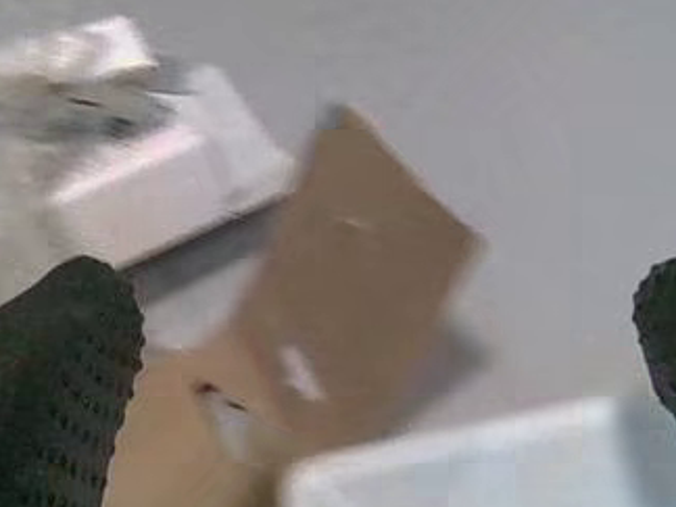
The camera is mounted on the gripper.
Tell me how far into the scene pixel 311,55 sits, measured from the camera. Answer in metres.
0.318m
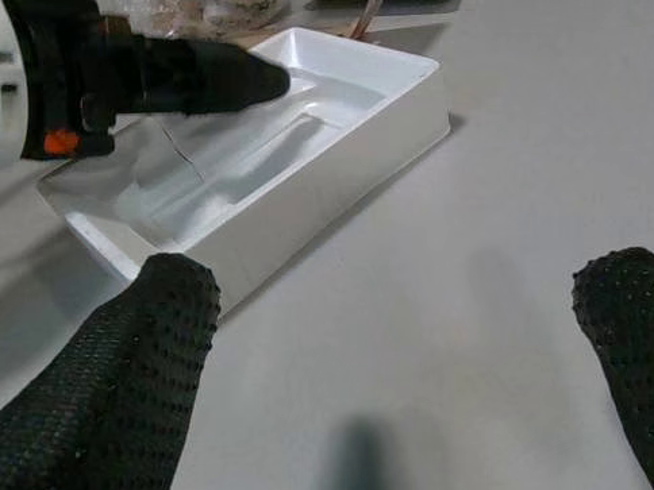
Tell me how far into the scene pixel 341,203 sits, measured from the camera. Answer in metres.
0.222m
